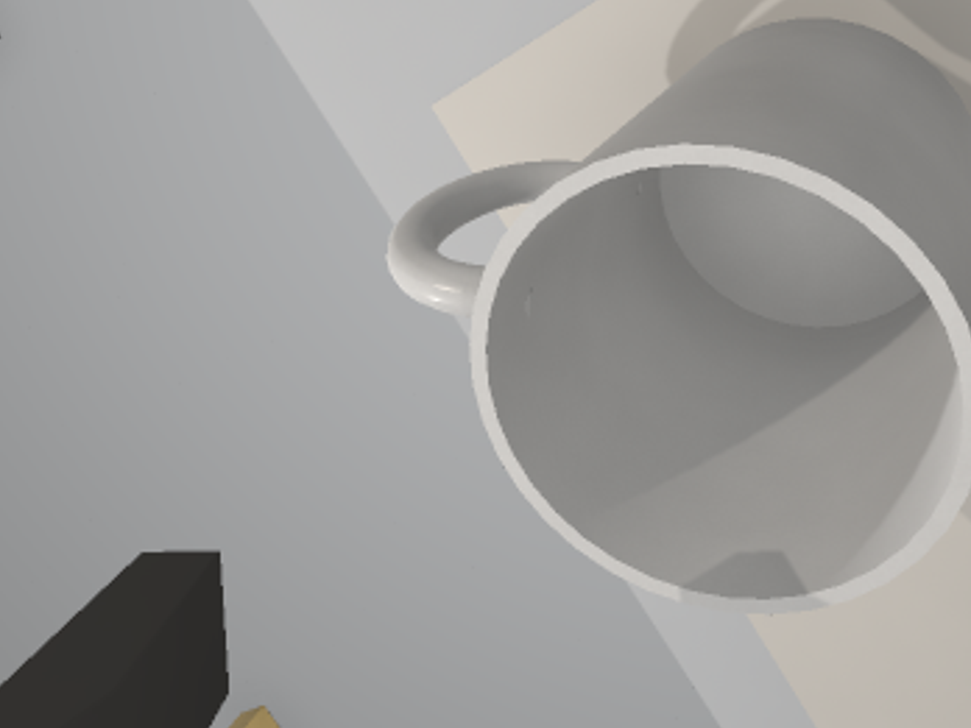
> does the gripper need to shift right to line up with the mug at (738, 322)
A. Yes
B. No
A
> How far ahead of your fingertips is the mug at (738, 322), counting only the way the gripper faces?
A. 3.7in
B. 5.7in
B
